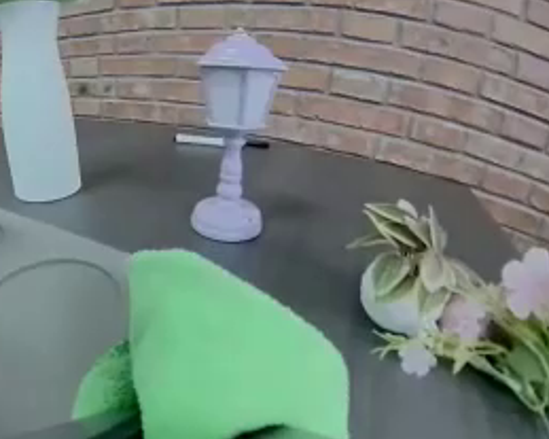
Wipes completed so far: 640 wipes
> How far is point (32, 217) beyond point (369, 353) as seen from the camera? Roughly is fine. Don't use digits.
Eight centimetres.
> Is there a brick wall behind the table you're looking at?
Yes, there is.
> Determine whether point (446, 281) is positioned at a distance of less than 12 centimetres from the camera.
Nope.
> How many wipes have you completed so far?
I have completed 640 wipes so far.
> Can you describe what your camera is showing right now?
A bright green cloth is in the foreground at a dark tabletop, with a pale lantern-shaped ornament, a white vase, a marker, and some flowers and leaves in front of a brick wall.
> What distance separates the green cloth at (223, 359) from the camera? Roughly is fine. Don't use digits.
Nine centimetres.
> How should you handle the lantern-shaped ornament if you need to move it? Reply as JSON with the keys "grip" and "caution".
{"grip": "close gently around the narrow stem", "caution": "keep it upright and lift slowly so it does not tip"}
